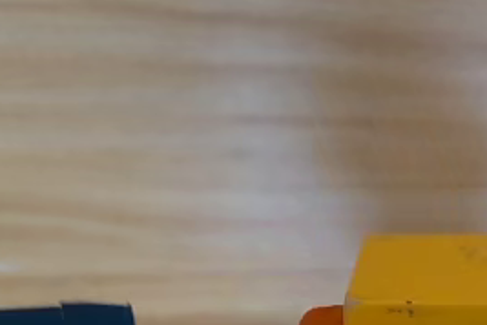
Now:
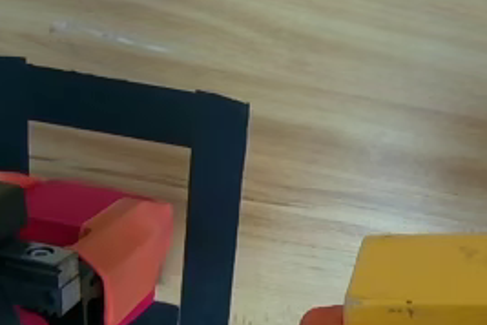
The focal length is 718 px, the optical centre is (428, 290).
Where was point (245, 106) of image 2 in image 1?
[125, 309]
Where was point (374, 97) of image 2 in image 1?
[279, 268]
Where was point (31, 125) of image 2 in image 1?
out of view
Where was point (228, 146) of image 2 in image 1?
out of view
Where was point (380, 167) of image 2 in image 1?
out of view
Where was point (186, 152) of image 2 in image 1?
out of view
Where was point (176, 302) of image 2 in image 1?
out of view
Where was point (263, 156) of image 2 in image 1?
out of view
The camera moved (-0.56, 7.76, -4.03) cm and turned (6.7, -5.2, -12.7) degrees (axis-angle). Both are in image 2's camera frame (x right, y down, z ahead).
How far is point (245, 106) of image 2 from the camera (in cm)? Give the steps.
Match in image 1: (125, 309)
Lens distortion: small
Without the rotation = (125, 309) rotated by (-6.7, 5.2, 12.7) degrees = (192, 333)
Parallax in y = 333 - 106 = 227 px
Pixels from centre = 333 - 290 = 43 px
Depth = (focal length × move down - pixels from centre × move ahead) / parallax = (718 × 7.76 - 43 × (-4.03)) / 227 = (5571.68 - (-173.29)) / 227 = 5744.97 / 227 = 25.3 cm
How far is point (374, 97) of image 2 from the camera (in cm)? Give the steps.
Match in image 1: (279, 268)
Lens distortion: small
Without the rotation = (279, 268) rotated by (-6.7, 5.2, 12.7) degrees = (344, 326)
Parallax in y = 326 - 97 = 229 px
Pixels from centre = 326 - 290 = 36 px
Depth = (focal length × move down - pixels from centre × move ahead) / parallax = (718 × 7.76 - 36 × (-4.03)) / 229 = (5571.68 - (-145.08)) / 229 = 5716.76 / 229 = 25.0 cm
